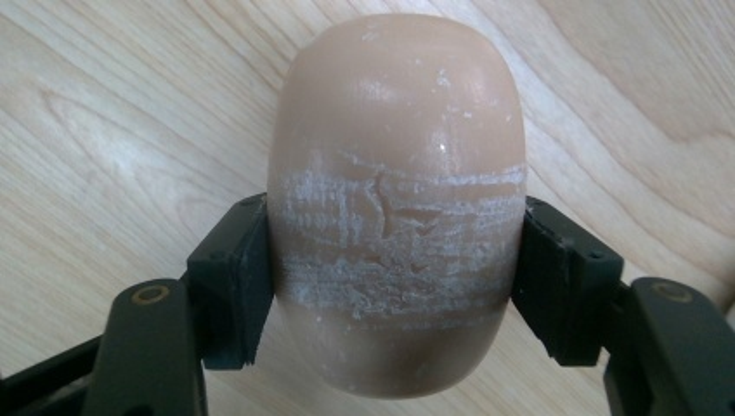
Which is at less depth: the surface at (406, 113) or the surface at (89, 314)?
the surface at (406, 113)
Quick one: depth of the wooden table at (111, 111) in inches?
4.2 inches
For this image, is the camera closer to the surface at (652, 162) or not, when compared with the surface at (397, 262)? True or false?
false
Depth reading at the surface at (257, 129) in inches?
4.3 inches
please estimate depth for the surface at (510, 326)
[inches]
5.2 inches
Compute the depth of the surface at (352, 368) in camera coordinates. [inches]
3.1 inches
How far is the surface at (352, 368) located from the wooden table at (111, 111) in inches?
3.8 inches
